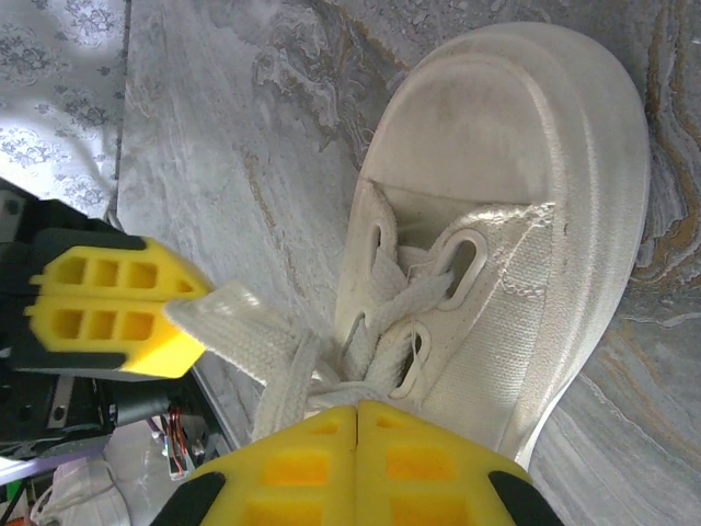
Q1. How far does point column 494, row 286 lie from the point of view of this shot in metres? Number only.
A1. 0.114

Q2. If I'm looking through this camera, how far away is point column 452, row 71 in metres? Number only.
A2. 0.118

Q3. Point column 391, row 447 vs point column 24, row 183: is the first one farther from the camera?
A3. no

Q4. From the camera's point of view, which is nearer: point column 47, row 313 or point column 667, row 136?
A4. point column 667, row 136

Q5. Estimate the real-world distance between point column 452, row 71 and point column 494, row 286. (in metres) Number only.
A5. 0.060

